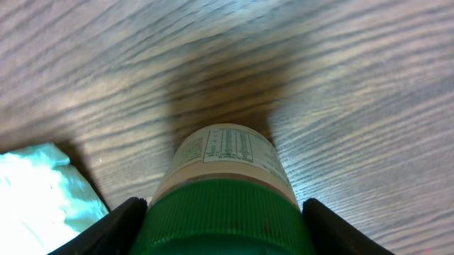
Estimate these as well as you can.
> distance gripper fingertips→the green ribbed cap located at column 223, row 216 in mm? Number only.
32
